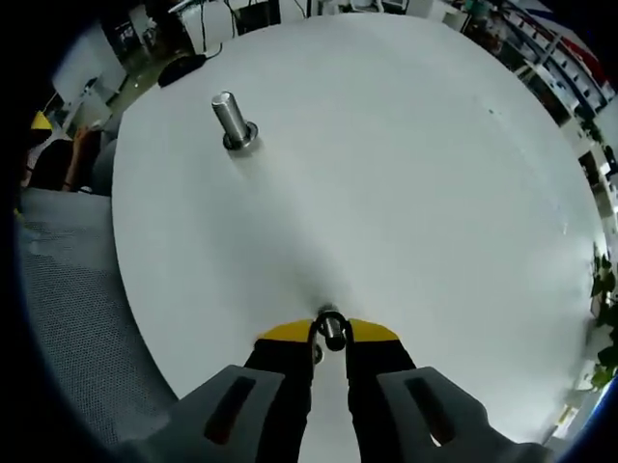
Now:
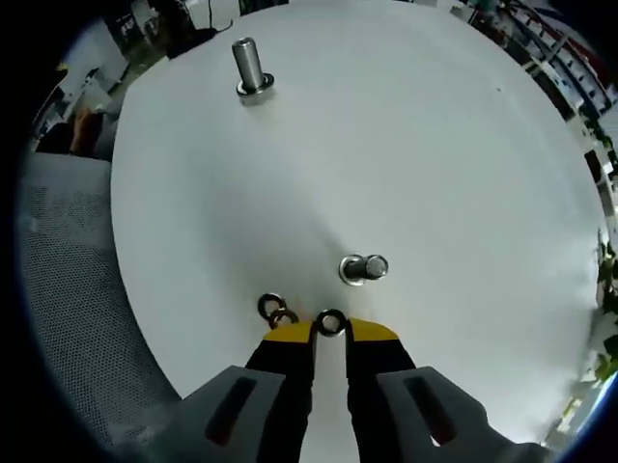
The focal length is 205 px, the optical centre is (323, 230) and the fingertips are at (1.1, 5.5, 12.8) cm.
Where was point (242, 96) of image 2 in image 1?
[229, 149]
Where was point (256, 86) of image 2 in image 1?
[241, 138]
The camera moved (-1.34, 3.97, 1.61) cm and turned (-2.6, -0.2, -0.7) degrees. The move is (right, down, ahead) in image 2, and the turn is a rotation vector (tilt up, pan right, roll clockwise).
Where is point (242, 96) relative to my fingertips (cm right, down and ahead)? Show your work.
Match in image 1: (229, 149)
Lens distortion: too large to triangulate
Estimated depth: about 14.3 cm
Right of the camera: about -7.2 cm
Down from the camera: about -12.0 cm
Offset = (right, down, depth) - fingertips = (-7.2, -12.0, 14.3) - (1.1, 5.5, 12.8) = (-8.3, -17.5, 1.5) cm
Would the fingertips close on that exact spot? no
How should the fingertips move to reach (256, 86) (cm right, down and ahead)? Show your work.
Match in image 1: (241, 138)
Lens distortion: too large to triangulate
Estimated depth: about 13.8 cm
Right of the camera: about -5.8 cm
Down from the camera: about -12.6 cm
Offset = (right, down, depth) - fingertips = (-5.8, -12.6, 13.8) - (1.1, 5.5, 12.8) = (-6.9, -18.1, 1.0) cm
Would the fingertips close on that exact spot? no
